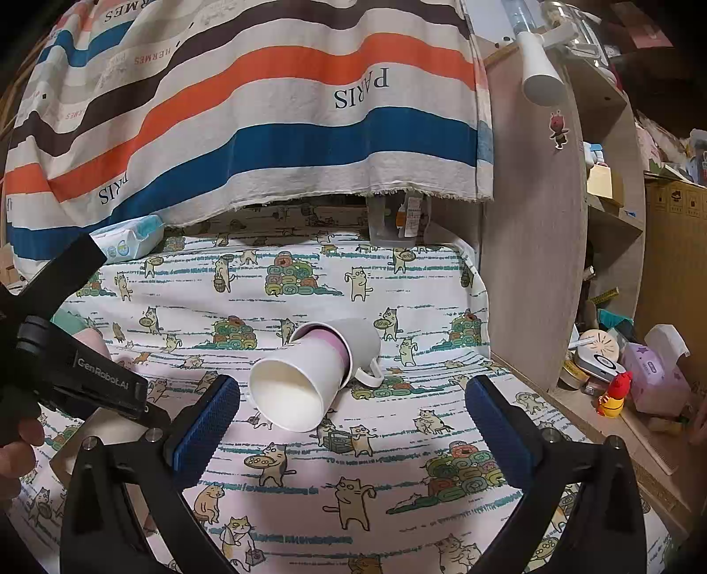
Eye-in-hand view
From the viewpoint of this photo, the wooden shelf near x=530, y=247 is 12 in away.
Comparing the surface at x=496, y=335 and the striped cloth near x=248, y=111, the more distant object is the surface at x=496, y=335.
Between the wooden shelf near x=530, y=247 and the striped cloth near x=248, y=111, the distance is 17 in.
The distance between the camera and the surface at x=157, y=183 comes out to 14 in.
